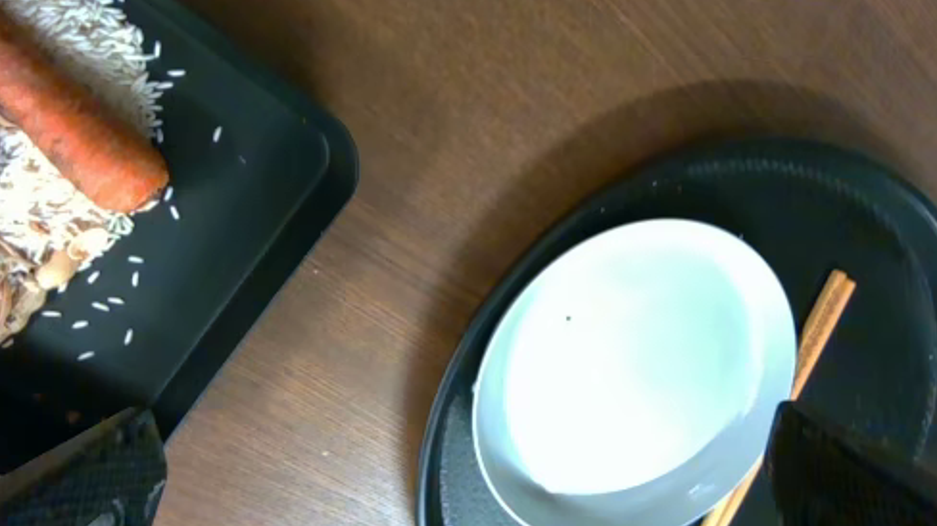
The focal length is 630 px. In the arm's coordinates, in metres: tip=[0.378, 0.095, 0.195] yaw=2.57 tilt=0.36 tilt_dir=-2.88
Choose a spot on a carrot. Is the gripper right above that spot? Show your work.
Carrot: at (91, 143)
Spot straight below the gripper: (359, 208)
Offset right in the image ≈ -0.099 m
Offset up in the image ≈ 0.034 m
Image right, in the arm's axes = (cos(yaw), sin(yaw)) = (cos(2.57), sin(2.57)) = (-0.841, 0.541)
Image up, in the arm's axes = (-sin(yaw), cos(yaw)) = (-0.541, -0.841)
Move = offset right × image right + offset up × image up = -0.099 × (-0.841, 0.541) + 0.034 × (-0.541, -0.841) = (0.065, -0.082) m
Target = tip + move = (0.378, 0.095) + (0.065, -0.082) = (0.443, 0.013) m
Distance to move = √(0.065² + (-0.082)²) = 0.105 m
Lined up (within 0.02 m)? 0.105 ≥ 0.02, so no
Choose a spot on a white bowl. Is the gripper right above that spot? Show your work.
White bowl: at (632, 388)
Spot straight below the gripper: (359, 208)
Offset right in the image ≈ 0.147 m
Offset up in the image ≈ -0.105 m
Image right, in the arm's axes = (cos(yaw), sin(yaw)) = (cos(2.57), sin(2.57)) = (-0.841, 0.541)
Image up, in the arm's axes = (-sin(yaw), cos(yaw)) = (-0.541, -0.841)
Move = offset right × image right + offset up × image up = 0.147 × (-0.841, 0.541) + (-0.105) × (-0.541, -0.841) = (-0.067, 0.168) m
Target = tip + move = (0.378, 0.095) + (-0.067, 0.168) = (0.311, 0.263) m
Distance to move = √((-0.067)² + 0.168²) = 0.181 m
Lined up (within 0.02 m)? 0.181 ≥ 0.02, so no
